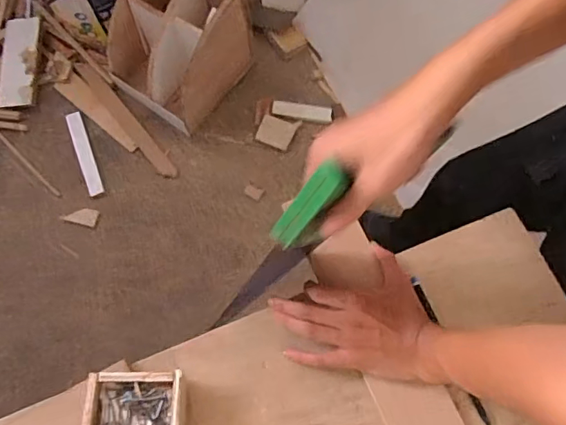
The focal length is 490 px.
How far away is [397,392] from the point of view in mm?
531

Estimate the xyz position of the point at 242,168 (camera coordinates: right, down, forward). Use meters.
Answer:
(-0.116, -0.125, 1.385)

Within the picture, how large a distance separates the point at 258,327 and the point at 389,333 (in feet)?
0.47

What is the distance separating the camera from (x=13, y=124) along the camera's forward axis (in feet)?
4.55

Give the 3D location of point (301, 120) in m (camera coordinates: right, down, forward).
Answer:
(0.051, -0.270, 1.431)

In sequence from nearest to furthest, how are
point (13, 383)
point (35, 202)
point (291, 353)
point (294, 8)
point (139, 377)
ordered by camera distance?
point (139, 377) < point (291, 353) < point (13, 383) < point (35, 202) < point (294, 8)

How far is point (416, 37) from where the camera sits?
1496 millimetres

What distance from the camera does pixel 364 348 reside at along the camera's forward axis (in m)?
0.51

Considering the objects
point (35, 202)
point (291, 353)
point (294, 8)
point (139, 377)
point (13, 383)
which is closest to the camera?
point (139, 377)

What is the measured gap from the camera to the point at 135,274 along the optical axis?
131.3 cm

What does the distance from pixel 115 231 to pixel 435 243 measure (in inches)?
39.38

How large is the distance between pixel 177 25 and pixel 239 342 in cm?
88.2

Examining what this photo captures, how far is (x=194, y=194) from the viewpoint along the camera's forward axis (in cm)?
136.0

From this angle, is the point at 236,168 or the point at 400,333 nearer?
the point at 400,333

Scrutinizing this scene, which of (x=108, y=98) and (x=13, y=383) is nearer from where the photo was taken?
(x=13, y=383)

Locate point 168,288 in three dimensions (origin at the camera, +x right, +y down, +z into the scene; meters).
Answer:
(-0.307, 0.201, 1.302)

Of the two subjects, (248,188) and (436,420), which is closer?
(436,420)

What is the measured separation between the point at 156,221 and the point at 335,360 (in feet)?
3.07

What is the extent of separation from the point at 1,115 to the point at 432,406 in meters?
1.39

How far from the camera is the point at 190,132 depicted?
4.658 feet

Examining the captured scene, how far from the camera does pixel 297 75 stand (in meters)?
1.48

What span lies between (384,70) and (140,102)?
0.74 metres

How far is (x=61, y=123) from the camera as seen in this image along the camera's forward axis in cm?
137.7
